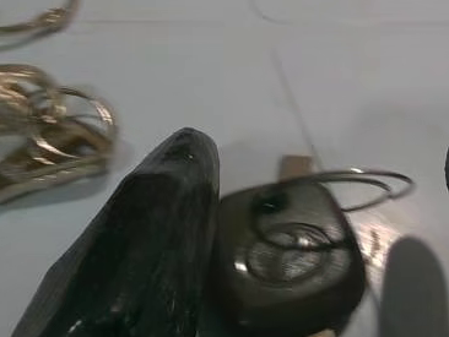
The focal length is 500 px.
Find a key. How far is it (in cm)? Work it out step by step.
Pixel: (290, 281)
Endpoints: (218, 300), (360, 300)
Size in pixels = 360 - 218 = 142 px
True size: about 2.7 cm
Depth = focal length * true size / size in pixels = 500 * 2.7 / 142 = 9.5 cm
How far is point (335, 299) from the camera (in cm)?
9.3
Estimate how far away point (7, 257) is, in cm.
10.4
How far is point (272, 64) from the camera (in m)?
0.152
